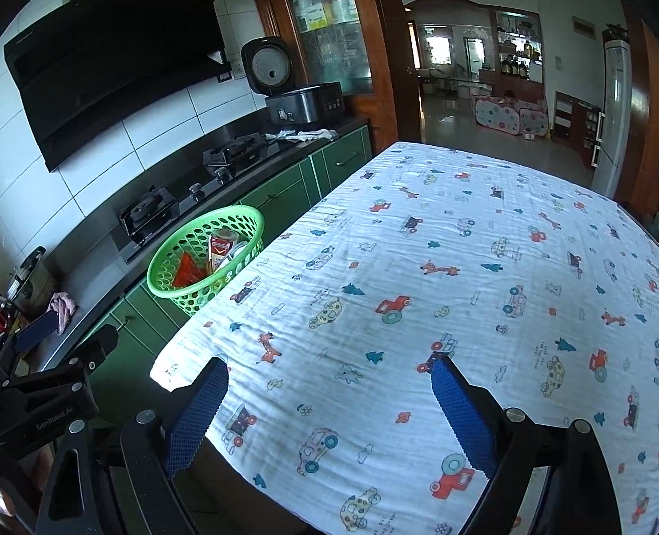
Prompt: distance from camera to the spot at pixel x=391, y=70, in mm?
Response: 921 millimetres

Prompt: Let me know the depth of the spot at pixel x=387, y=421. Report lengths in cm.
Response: 22.5 centimetres

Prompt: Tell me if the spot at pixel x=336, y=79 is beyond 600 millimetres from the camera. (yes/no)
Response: Yes

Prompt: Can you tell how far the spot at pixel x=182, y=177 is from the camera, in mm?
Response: 1025 millimetres

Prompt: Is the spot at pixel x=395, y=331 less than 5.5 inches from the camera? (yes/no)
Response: No

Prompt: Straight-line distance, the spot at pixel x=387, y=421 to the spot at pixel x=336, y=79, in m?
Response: 1.440 metres

